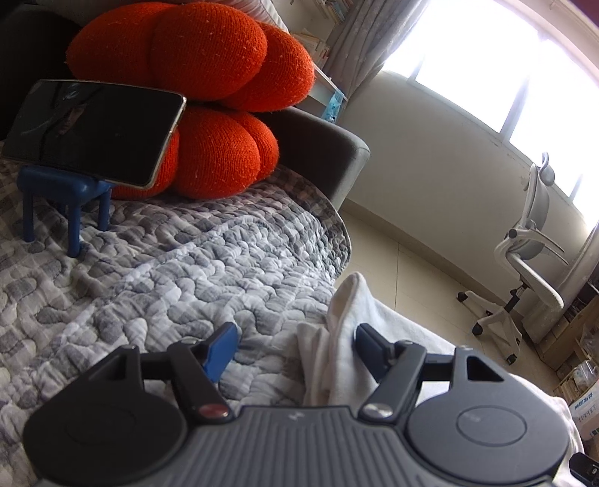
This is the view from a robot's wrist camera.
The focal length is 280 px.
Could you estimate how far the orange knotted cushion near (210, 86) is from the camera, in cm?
23.1 cm.
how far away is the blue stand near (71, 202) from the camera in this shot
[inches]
5.5 in.
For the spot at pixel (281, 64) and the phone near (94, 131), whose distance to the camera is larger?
The spot at pixel (281, 64).
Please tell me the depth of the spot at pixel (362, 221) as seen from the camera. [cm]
194.2 cm.
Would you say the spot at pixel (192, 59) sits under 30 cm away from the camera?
Yes.
